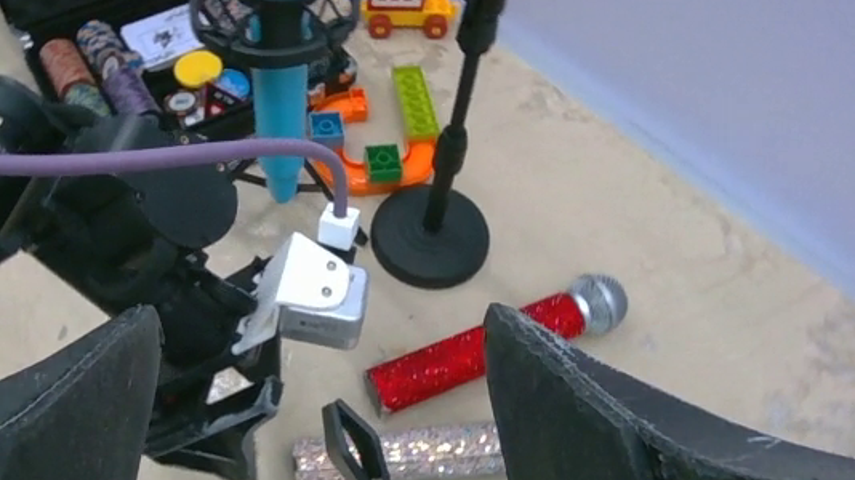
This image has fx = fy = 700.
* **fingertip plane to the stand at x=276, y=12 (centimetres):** 25
